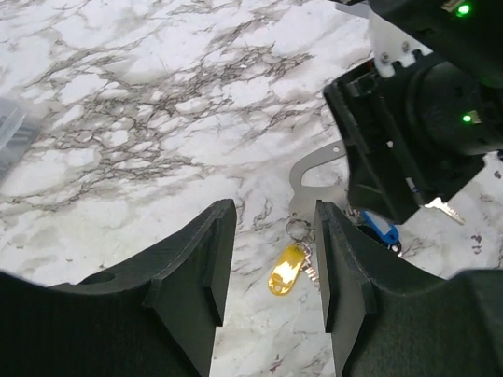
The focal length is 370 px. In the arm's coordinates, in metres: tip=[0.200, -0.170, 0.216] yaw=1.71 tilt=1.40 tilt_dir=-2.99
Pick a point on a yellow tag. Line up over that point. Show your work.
Yellow tag: pixel (286, 270)
Going straight down, the gripper lands at: (291, 299)
Gap right in the picture ≈ -0.003 m
Gap up in the picture ≈ 0.026 m
Picture right, in the arm's axes = (cos(yaw), sin(yaw)) = (cos(1.71), sin(1.71)) = (-0.139, 0.990)
Picture up, in the arm's axes = (-sin(yaw), cos(yaw)) = (-0.990, -0.139)
Move = gap right × picture right + gap up × picture up = -0.003 × (-0.139, 0.990) + 0.026 × (-0.990, -0.139) = (-0.025, -0.007) m
Goal = tip + move = (0.200, -0.170) + (-0.025, -0.007) = (0.175, -0.177) m
Distance to move = √((-0.025)² + (-0.007)²) = 0.026 m
Lined up already (within 0.02 m)? 0.026 ≥ 0.02, so no
